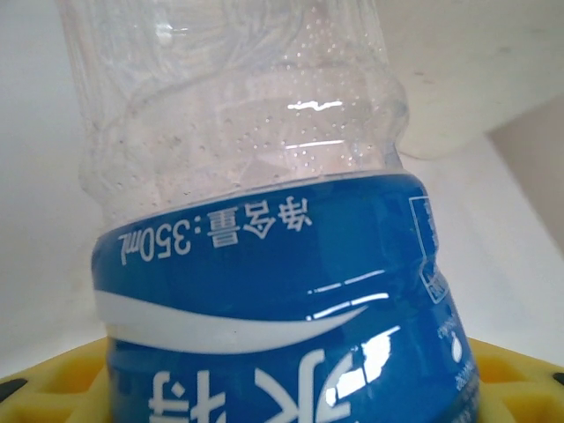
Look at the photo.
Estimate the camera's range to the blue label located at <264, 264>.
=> 6.0 centimeters
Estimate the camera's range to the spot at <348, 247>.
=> 6.1 centimeters
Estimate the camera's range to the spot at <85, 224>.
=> 19.5 centimeters
